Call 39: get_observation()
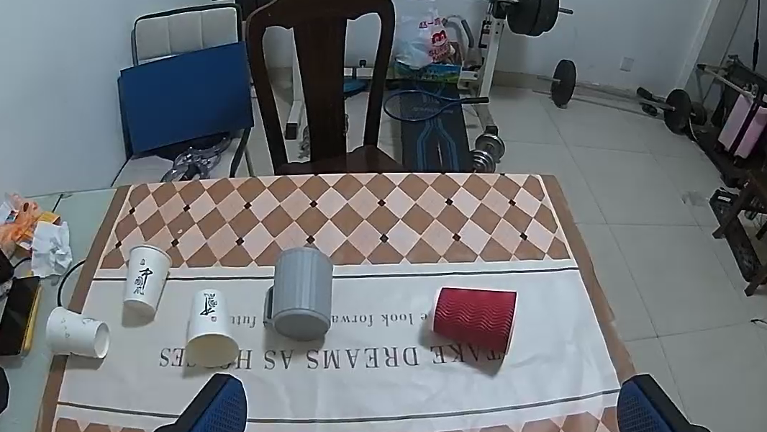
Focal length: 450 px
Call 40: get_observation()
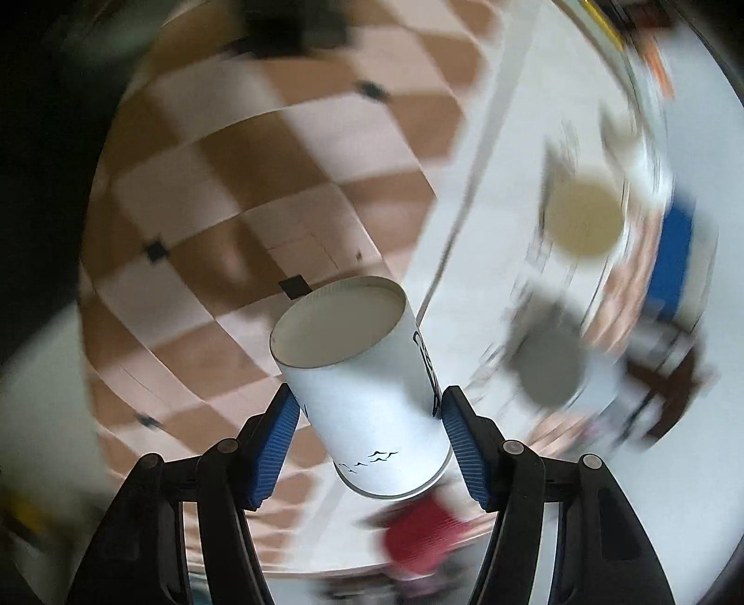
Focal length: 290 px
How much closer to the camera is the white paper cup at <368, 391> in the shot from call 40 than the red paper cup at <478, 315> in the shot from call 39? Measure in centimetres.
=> 49.0
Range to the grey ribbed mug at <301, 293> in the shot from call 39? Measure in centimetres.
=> 55.9
